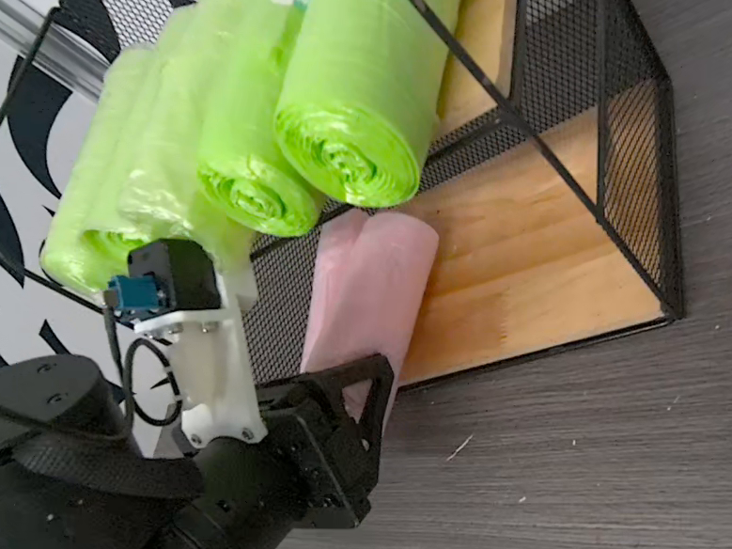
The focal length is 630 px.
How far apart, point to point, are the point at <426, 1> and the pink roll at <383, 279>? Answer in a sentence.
Between the point at <426, 1> and the pink roll at <383, 279>, the distance is 21.2 cm.
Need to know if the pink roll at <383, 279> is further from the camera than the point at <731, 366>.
yes
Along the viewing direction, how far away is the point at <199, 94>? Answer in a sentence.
The point at <199, 94> appears at a camera distance of 30.2 cm.
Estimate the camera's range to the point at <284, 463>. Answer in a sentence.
Measured from the camera, the point at <284, 463> is 31.1 cm away.
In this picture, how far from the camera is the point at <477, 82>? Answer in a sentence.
In camera coordinates, the point at <477, 82> has a depth of 23.0 cm.
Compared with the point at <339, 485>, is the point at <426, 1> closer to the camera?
yes
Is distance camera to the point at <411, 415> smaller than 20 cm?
no
